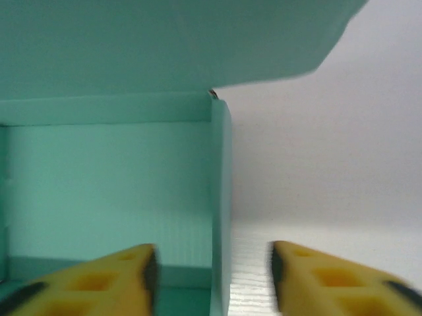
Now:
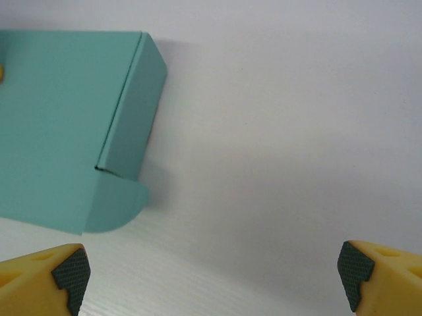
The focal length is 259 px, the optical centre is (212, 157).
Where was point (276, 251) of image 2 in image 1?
[336, 201]
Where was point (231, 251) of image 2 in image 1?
[286, 218]
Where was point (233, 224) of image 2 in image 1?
[279, 189]
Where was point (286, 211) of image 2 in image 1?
[335, 155]
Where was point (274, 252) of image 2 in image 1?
[334, 203]
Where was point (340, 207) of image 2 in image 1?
[395, 132]
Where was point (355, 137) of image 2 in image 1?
[394, 40]
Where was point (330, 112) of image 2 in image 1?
[356, 17]
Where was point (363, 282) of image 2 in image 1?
on the gripper
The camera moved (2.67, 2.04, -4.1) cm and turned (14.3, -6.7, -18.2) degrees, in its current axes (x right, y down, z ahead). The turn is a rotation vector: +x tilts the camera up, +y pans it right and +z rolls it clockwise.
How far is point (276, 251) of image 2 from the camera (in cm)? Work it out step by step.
Same point in image 1: (336, 201)
Lens distortion: small
Corrected for the turn = (336, 201) rotated by (-14.3, 6.7, 18.2) degrees = (355, 327)
Parallax in x = 355 - 276 = 79 px
Pixels from centre = 355 - 212 = 143 px
Depth = (focal length · move right - pixels from centre · move ahead) / parallax = (259 · 2.67 - 143 · (-4.1)) / 79 = (691.53 - (-586.3)) / 79 = 1277.83 / 79 = 16.2 cm
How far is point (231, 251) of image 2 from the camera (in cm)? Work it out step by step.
Same point in image 1: (286, 218)
Lens distortion: small
Corrected for the turn = (286, 218) rotated by (-14.3, 6.7, 18.2) degrees = (292, 325)
Parallax in y = 325 - 251 = 74 px
Pixels from centre = 325 - 157 = 168 px
Depth = (focal length · move down - pixels from centre · move ahead) / parallax = (259 · 2.04 - 168 · (-4.1)) / 74 = (528.36 - (-688.8)) / 74 = 1217.16 / 74 = 16.4 cm
